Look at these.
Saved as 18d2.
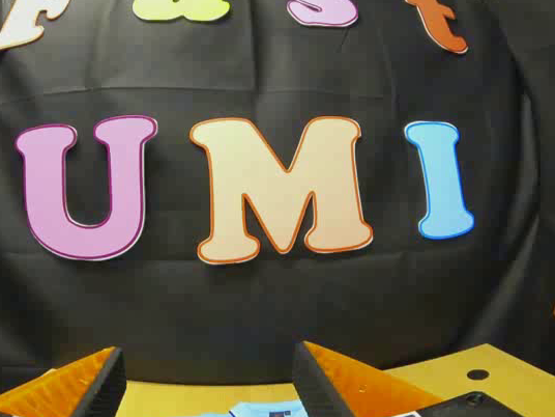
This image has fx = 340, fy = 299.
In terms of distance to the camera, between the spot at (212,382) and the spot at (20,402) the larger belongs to the spot at (212,382).
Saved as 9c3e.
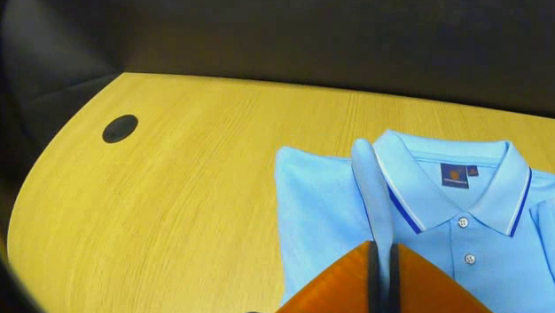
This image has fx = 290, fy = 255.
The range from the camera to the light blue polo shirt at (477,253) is 15.3 cm.
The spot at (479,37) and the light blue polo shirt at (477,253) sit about 24.0 cm from each other.
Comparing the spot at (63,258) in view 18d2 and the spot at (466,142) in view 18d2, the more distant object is the spot at (466,142) in view 18d2.
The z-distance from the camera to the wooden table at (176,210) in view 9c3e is 22.7 cm.
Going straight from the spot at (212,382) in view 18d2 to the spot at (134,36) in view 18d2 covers 88.1 cm.
